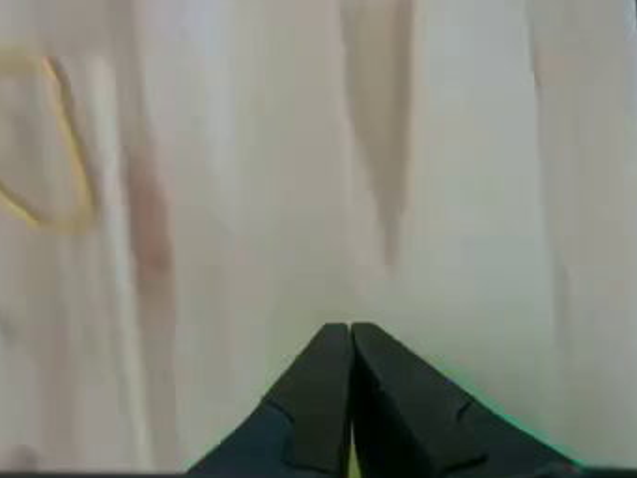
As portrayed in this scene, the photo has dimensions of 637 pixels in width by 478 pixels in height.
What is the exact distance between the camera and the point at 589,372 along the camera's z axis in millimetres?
267

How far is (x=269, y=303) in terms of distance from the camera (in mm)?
247

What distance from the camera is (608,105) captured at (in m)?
0.268

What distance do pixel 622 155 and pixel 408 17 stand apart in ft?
0.367

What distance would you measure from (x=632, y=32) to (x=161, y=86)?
205 mm

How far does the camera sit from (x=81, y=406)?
23.6 cm

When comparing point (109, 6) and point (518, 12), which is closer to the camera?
point (109, 6)

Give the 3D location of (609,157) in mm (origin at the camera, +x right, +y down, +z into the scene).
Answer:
(127, -35, 268)

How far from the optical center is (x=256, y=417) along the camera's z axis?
0.227 feet

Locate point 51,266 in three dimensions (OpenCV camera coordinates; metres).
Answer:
(-0.106, 0.011, 0.235)

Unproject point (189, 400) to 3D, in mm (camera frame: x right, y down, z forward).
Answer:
(-52, 65, 242)

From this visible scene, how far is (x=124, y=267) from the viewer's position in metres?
0.239

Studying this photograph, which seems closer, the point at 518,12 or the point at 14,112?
the point at 14,112

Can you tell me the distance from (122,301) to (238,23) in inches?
4.79

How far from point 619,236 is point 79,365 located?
235 mm

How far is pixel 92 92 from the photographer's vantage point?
0.779 ft

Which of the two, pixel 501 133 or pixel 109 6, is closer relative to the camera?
pixel 109 6

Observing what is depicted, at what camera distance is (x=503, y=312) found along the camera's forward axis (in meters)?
0.261

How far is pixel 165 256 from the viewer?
241mm

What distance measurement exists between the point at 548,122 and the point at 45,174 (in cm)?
21.0

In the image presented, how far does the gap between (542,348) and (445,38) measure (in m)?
0.139
